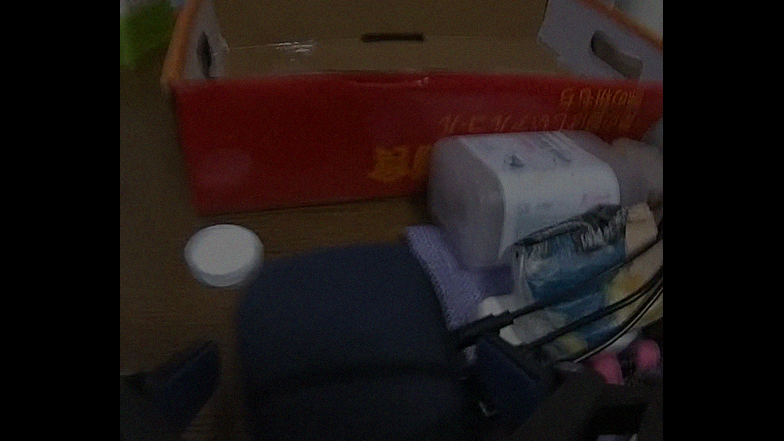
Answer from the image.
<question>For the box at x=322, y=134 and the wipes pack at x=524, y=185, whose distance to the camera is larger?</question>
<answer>The box.</answer>
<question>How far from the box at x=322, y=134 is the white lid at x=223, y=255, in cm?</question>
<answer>7 cm.</answer>
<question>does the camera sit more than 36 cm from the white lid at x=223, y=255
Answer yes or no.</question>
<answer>No.</answer>
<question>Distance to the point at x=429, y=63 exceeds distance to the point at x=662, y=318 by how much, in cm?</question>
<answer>22 cm.</answer>
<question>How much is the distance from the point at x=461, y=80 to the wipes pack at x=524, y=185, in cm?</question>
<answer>6 cm.</answer>
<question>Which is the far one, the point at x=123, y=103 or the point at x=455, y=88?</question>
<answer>The point at x=123, y=103.</answer>
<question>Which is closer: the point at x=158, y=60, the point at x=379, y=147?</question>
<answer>The point at x=379, y=147.</answer>
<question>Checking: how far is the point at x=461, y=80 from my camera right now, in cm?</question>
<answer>21 cm.</answer>
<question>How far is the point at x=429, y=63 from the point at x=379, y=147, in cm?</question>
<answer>19 cm.</answer>
